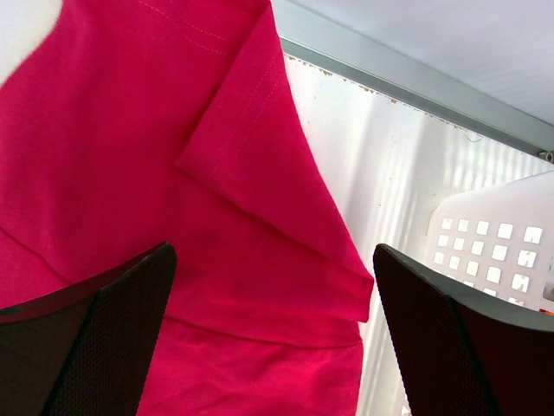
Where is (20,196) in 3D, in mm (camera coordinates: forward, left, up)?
(135, 104, 5)

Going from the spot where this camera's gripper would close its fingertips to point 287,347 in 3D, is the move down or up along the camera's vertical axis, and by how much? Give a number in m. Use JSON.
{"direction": "down", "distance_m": 0.057}

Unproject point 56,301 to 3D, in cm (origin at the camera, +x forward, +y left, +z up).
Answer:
(8.4, 5.5, -2.3)

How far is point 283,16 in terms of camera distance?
0.595 feet

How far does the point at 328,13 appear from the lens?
0.189 meters

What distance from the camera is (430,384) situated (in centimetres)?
9.4

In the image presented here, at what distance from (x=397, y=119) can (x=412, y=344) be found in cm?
13.9

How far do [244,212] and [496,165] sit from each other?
0.189 m

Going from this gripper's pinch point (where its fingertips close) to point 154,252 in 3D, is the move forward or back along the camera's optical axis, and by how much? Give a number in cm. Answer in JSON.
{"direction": "back", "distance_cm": 2.0}

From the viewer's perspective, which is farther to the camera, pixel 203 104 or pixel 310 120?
pixel 310 120

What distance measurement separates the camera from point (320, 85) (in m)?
0.182

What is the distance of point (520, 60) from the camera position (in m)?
0.199

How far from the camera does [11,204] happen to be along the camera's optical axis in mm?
134

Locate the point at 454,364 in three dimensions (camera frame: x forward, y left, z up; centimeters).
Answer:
(8.2, -4.3, -3.8)

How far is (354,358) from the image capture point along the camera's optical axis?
0.635 feet

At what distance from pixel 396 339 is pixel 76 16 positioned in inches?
6.86

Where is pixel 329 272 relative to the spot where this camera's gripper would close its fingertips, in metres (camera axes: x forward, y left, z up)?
(0.032, -0.030, -0.017)

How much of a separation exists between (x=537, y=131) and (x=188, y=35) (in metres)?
0.280

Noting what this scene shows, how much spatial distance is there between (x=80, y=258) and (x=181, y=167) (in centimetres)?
5.8

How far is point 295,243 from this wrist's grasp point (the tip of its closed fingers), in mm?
31

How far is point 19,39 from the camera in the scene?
0.133 meters

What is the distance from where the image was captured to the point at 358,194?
0.198 meters

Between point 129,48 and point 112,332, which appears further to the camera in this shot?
point 129,48

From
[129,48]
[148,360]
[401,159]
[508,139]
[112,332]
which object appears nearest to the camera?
[112,332]

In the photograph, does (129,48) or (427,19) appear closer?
(129,48)

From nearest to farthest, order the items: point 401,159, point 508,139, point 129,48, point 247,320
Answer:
point 129,48
point 247,320
point 401,159
point 508,139

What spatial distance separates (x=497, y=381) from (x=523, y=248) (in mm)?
102
